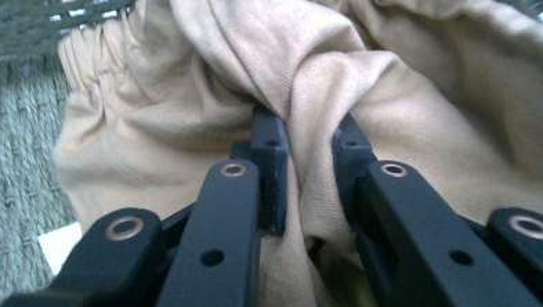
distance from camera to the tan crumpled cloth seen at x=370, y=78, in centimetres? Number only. 11.3
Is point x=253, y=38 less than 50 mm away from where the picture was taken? nope
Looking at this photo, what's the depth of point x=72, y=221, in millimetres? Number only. 156
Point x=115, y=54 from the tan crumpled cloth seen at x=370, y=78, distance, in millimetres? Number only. 144
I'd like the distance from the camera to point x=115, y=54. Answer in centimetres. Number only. 17.3
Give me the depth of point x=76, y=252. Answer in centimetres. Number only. 5.6
